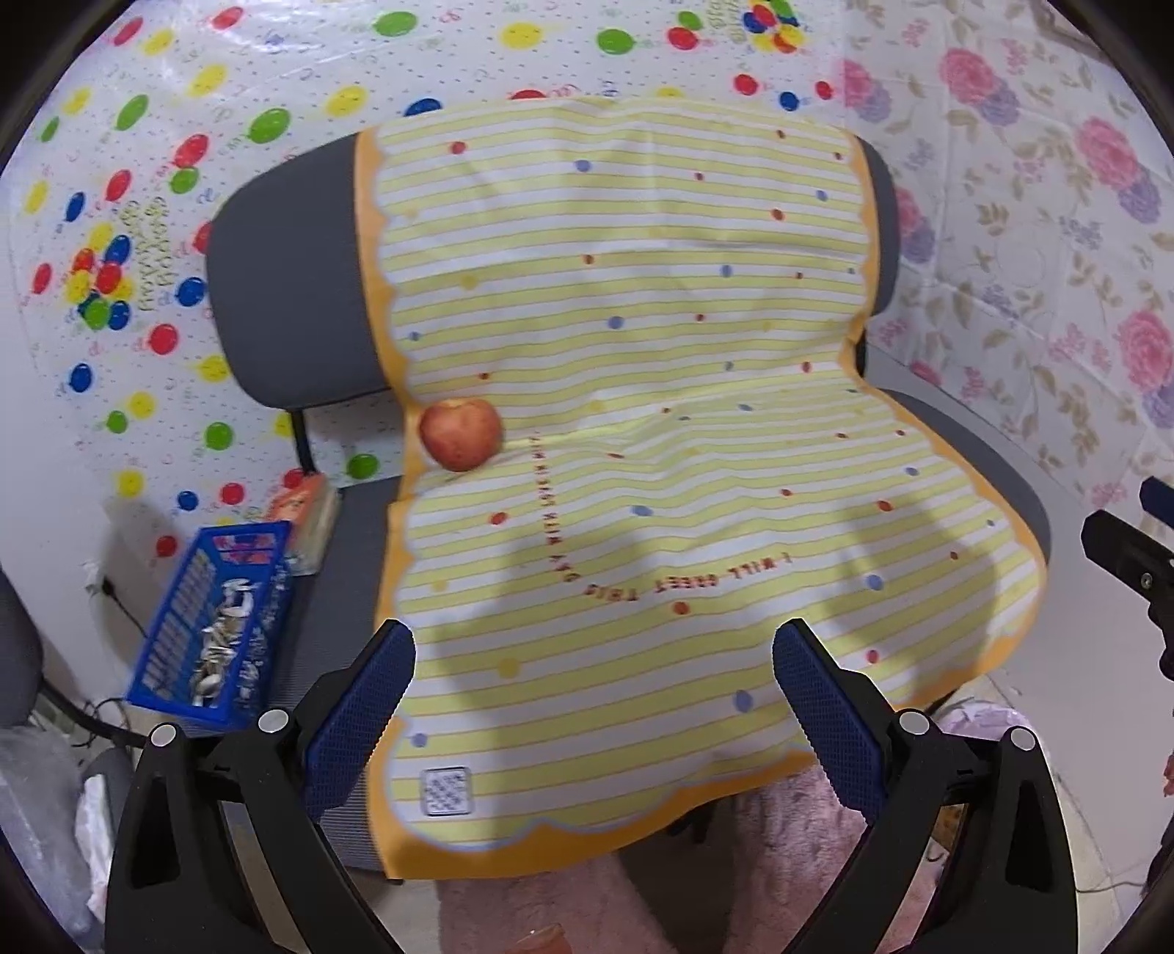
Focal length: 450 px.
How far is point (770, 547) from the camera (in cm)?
30.5
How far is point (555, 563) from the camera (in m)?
0.319
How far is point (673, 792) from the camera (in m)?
0.204
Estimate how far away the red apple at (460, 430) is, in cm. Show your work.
True span: about 7.0 cm
Edges: (459, 399), (463, 473)
Apparent span = sqrt((463 - 459)^2 + (473 - 399)^2) = 74 px
Depth = focal length * true span / apparent span = 450 * 7.0 / 74 = 42.6 cm
